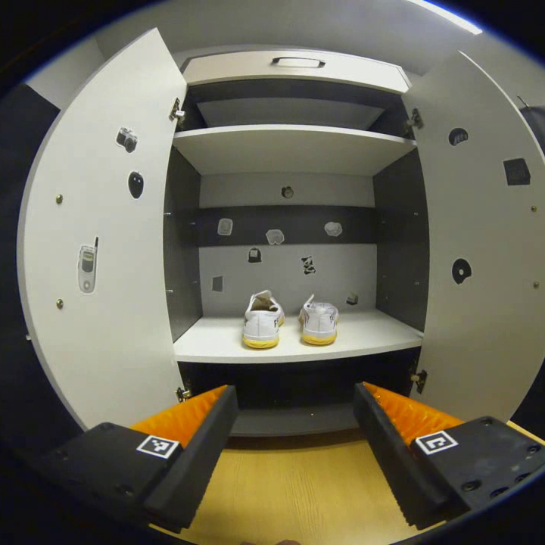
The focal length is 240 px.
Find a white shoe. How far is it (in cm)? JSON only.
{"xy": [263, 312], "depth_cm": 40.6}
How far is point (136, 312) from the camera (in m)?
0.265
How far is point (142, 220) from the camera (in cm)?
28.1
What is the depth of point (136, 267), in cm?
27.0
